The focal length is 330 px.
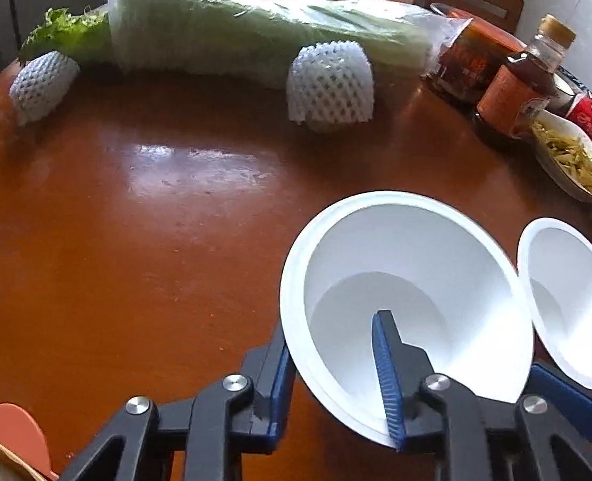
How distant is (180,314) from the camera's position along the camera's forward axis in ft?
0.498

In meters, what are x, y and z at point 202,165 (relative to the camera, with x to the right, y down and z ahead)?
(-0.062, -0.049, 0.204)

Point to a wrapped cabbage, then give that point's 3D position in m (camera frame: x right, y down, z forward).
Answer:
[262,30], at (-0.029, -0.152, 0.202)

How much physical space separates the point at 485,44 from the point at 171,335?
1.175ft

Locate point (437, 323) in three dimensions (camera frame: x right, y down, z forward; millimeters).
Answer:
(72, 44, 153)

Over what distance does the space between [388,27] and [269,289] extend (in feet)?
0.755

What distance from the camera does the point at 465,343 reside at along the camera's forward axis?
13.8cm

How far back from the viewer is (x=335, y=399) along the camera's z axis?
9.0cm

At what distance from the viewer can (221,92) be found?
0.816ft

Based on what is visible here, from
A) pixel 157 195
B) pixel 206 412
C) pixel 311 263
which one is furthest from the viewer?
pixel 157 195

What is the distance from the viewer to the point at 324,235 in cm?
12.6

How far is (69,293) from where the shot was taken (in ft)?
0.476

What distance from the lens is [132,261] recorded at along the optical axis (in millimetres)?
162

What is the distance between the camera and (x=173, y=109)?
0.753ft

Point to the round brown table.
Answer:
(129,237)

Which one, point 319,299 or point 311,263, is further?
point 319,299

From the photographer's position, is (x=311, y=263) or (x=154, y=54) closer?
(x=311, y=263)

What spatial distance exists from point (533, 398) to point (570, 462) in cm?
2.2

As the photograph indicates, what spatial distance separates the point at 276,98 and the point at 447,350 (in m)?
0.225
